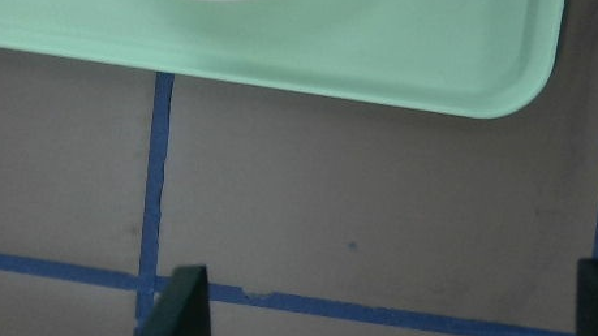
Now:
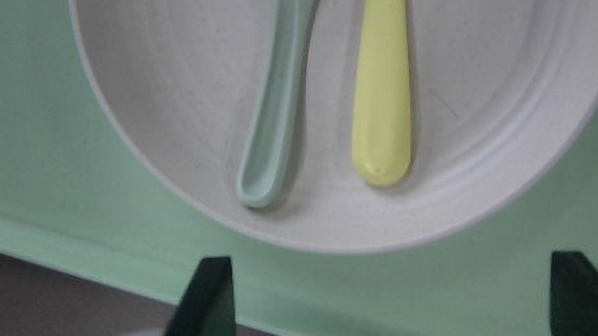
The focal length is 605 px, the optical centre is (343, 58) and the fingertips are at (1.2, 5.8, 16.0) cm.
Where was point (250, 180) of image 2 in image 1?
out of view
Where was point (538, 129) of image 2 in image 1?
out of view
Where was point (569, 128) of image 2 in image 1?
out of view
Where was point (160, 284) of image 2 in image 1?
[114, 53]
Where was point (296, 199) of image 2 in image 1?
out of view
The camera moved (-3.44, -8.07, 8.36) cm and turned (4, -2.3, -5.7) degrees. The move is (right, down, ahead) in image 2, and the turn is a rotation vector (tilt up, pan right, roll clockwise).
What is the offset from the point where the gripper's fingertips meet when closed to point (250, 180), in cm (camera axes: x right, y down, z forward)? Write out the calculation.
Same point in image 1: out of view, so can't triangulate
Estimated depth ≈ 22.6 cm
Right of the camera = (x − centre x) × depth ÷ focal length = (250 − 343) × 22.6 ÷ 605 = -3.5 cm
Down from the camera = (y − centre y) × depth ÷ focal length = (180 − 58) × 22.6 ÷ 605 = 4.6 cm
Offset = (right, down, depth) − fingertips = (-3.5, 4.6, 22.6) − (1.2, 5.8, 16.0) = (-4.7, -1.2, 6.6) cm
Is that point where the fingertips would close? no
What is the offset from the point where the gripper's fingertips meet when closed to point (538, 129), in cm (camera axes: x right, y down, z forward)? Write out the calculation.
Same point in image 1: out of view, so can't triangulate
Estimated depth ≈ 21.2 cm
Right of the camera = (x − centre x) × depth ÷ focal length = (538 − 343) × 21.2 ÷ 605 = 6.8 cm
Down from the camera = (y − centre y) × depth ÷ focal length = (129 − 58) × 21.2 ÷ 605 = 2.5 cm
Offset = (right, down, depth) − fingertips = (6.8, 2.5, 21.2) − (1.2, 5.8, 16.0) = (5.6, -3.3, 5.2) cm
Is that point where the fingertips would close? no
